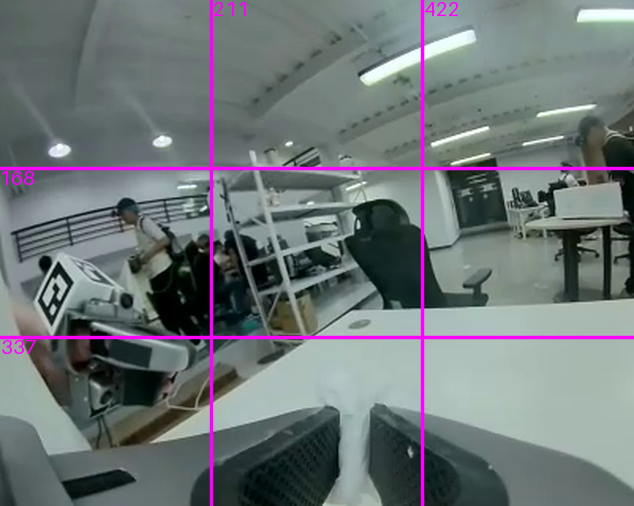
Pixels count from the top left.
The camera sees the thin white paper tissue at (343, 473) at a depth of 8.3 cm.
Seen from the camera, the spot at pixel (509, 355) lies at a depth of 25.1 cm.
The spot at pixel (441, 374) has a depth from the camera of 27.4 cm.
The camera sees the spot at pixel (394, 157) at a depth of 541.0 cm.
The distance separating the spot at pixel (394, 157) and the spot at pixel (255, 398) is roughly 597.2 cm.
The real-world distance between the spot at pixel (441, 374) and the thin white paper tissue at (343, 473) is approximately 25.8 cm.
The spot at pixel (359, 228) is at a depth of 108.2 cm.
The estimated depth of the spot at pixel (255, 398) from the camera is 35.5 cm.
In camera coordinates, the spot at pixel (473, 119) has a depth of 402.9 cm.
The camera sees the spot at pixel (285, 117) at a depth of 337.5 cm.
